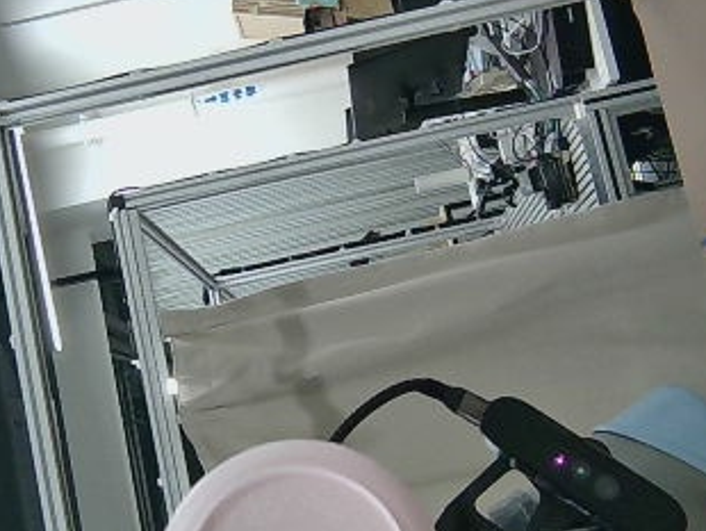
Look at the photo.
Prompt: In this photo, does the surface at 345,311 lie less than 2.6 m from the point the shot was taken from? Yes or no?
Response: Yes

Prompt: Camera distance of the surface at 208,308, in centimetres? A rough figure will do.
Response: 202 cm

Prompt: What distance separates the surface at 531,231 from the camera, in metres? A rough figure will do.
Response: 2.02 m

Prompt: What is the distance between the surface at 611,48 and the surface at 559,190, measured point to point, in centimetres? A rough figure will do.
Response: 35 cm

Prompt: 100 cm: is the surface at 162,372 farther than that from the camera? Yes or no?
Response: Yes

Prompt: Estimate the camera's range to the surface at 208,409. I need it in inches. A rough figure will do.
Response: 78 in

